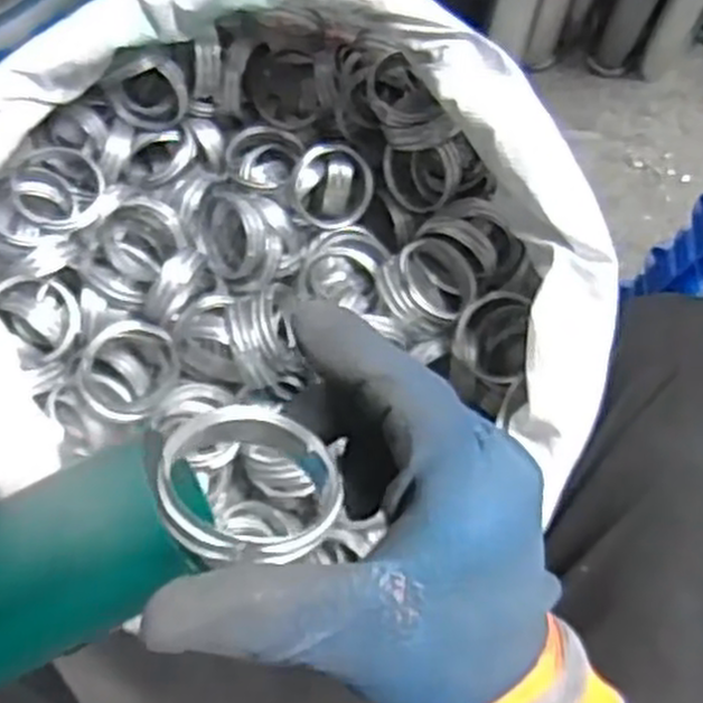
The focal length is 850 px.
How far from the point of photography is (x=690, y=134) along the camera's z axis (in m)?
0.943

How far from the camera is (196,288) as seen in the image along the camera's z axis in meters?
0.599

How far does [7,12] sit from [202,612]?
1.253 ft

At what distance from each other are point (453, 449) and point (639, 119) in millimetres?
825

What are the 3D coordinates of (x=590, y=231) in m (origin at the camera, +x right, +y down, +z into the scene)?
(0.133, -0.067, 0.462)

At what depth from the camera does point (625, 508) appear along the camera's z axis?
46.0 centimetres

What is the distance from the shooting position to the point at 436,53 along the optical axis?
480 mm

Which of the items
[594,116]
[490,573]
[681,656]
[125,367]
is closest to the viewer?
[490,573]

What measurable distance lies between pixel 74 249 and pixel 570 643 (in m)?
0.417

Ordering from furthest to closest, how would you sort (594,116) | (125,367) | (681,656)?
(594,116)
(125,367)
(681,656)

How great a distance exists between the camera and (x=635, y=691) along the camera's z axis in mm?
436

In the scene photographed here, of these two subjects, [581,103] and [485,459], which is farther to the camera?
[581,103]

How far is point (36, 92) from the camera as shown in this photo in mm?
503

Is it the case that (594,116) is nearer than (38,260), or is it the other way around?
(38,260)

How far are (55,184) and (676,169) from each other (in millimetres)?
681

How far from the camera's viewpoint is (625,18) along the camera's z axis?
0.870 meters

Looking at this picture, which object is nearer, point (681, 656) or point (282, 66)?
point (681, 656)

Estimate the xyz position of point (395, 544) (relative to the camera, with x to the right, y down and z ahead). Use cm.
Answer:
(1.4, 5.7, 25.8)

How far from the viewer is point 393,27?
0.484m

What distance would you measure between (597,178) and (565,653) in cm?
76.1

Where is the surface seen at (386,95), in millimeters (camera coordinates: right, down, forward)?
(26, -185, 605)

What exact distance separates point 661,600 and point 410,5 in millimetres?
355

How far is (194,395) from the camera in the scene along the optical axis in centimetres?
56.3
